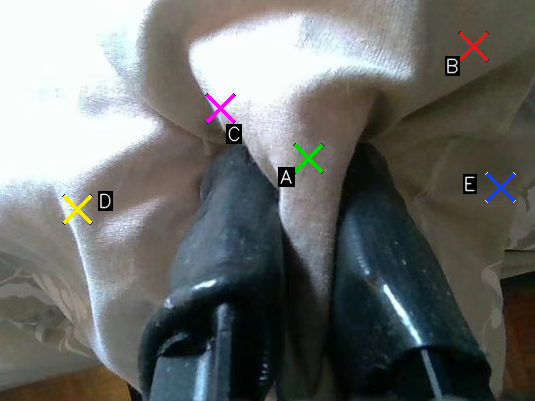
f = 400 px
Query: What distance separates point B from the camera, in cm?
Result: ~6.9 centimetres
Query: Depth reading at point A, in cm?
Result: ~5.7 centimetres
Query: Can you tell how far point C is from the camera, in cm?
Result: ~6.4 centimetres
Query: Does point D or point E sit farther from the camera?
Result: Point E
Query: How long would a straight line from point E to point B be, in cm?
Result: ~6.3 centimetres
